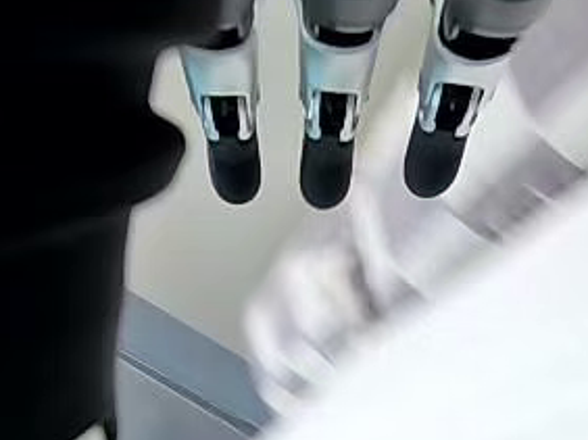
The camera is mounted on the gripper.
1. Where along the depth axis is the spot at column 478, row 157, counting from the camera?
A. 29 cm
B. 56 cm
B.
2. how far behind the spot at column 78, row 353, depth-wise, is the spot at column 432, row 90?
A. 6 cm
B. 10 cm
B.
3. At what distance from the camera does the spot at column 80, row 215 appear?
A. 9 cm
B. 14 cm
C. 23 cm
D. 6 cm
D.
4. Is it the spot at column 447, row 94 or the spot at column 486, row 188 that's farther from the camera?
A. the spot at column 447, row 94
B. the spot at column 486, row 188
B.
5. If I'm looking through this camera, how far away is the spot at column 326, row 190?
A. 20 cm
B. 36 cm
A.
